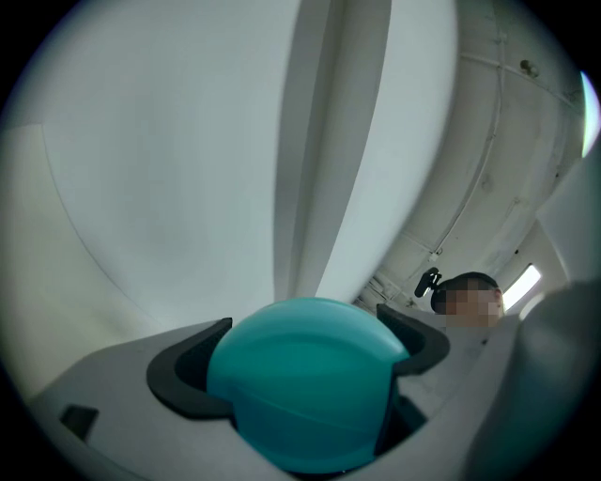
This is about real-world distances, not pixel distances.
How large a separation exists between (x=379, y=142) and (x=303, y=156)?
231mm

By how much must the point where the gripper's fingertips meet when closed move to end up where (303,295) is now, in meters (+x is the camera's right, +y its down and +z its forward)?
(-0.002, 0.286, 0.720)

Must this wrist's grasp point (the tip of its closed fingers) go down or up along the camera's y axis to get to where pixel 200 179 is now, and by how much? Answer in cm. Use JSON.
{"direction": "up", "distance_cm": 19.4}

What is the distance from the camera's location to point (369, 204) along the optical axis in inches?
19.62

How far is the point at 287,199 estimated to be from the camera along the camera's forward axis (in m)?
0.48

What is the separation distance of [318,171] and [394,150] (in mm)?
289

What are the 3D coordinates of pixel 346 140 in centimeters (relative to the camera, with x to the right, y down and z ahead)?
(12.1, -27.4, 33.4)

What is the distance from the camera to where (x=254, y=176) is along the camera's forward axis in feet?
1.17

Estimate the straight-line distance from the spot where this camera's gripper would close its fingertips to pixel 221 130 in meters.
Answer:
0.37

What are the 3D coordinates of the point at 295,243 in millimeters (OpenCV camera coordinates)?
(-34, 18, 644)

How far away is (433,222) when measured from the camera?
1.28 metres

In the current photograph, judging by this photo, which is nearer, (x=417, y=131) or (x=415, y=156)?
(x=417, y=131)

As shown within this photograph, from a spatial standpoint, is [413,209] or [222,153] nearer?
[222,153]

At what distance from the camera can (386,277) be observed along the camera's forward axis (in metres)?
1.97

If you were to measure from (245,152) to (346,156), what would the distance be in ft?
0.88

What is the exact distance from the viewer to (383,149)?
0.35m

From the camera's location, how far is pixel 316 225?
55.3 cm

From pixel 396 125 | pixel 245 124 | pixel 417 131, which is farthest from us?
pixel 417 131

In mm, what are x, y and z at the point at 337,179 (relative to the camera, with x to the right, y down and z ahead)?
(106, -183, 406)

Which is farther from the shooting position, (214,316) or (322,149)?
(214,316)

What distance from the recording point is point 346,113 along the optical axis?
0.988 feet

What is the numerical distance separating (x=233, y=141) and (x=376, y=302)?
9.211 feet

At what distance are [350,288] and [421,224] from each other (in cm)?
115.3

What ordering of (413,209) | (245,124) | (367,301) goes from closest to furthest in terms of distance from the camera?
(245,124)
(413,209)
(367,301)

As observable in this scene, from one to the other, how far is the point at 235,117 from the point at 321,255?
0.53 meters

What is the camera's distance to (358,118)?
0.929 ft

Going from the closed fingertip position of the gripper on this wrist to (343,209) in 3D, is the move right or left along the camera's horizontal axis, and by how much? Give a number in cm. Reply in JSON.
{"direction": "right", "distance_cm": 11.6}
